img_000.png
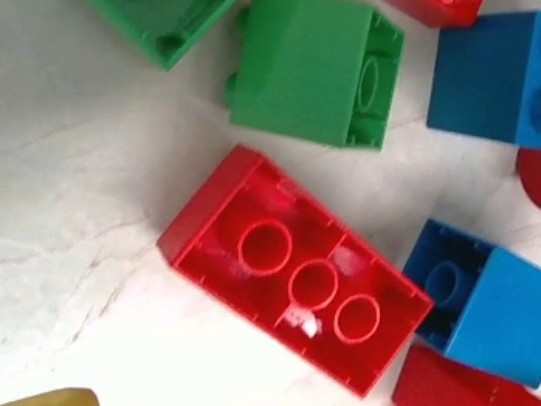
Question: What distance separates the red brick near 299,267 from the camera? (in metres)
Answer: 0.143 metres.

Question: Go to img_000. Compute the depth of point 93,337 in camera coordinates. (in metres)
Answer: 0.154 metres.

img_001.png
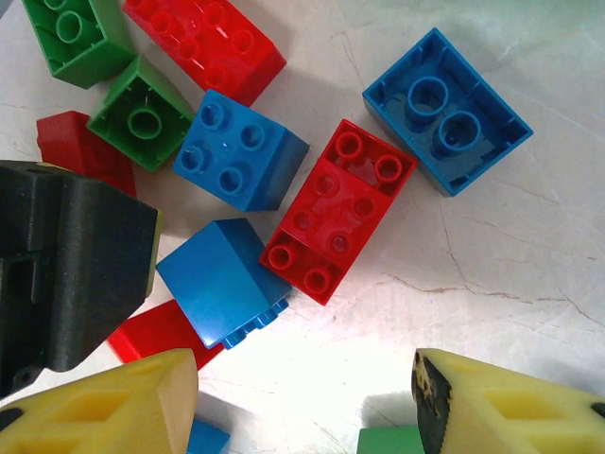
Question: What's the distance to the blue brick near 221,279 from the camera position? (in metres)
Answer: 0.137 metres.

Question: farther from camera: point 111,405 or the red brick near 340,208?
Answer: The red brick near 340,208.

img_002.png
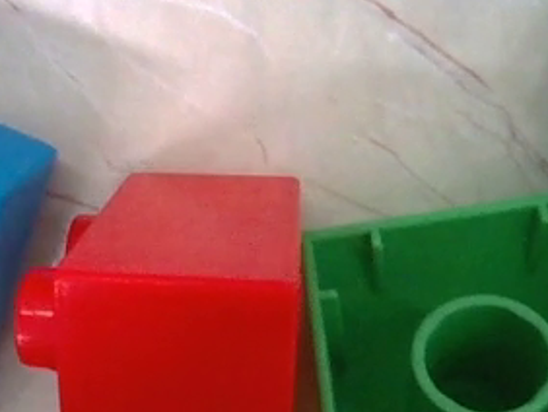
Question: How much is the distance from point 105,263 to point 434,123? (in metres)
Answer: 0.043 metres.

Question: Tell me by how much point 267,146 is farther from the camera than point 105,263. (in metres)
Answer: 0.029 metres.

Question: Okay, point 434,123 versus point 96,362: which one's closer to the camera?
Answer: Point 96,362.

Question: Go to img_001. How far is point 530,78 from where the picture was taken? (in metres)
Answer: 0.137 metres.

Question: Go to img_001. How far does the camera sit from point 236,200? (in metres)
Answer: 0.126 metres.

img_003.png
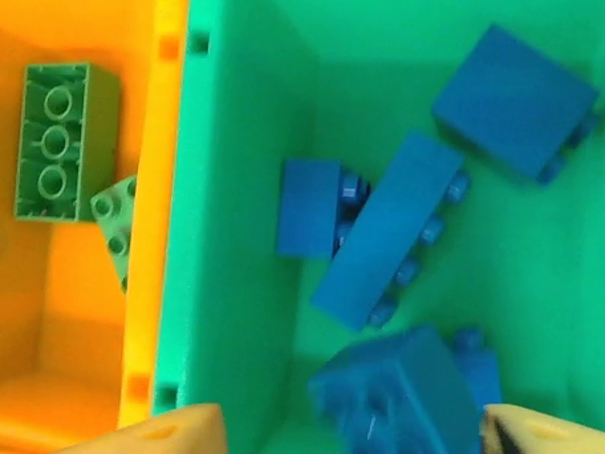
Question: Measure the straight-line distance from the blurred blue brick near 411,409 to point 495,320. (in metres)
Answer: 0.059 metres.

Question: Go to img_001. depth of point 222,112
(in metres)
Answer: 0.121 metres.

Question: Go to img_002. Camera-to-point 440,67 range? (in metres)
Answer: 0.085 metres.

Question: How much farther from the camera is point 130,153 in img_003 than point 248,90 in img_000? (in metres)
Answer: 0.091 metres.

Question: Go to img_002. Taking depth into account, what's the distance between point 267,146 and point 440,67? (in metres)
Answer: 0.019 metres.

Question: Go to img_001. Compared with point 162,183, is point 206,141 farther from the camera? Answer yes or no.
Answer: No.

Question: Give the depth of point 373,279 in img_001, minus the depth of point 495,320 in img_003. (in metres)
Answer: -0.023 metres.

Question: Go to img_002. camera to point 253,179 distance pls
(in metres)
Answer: 0.086 metres.

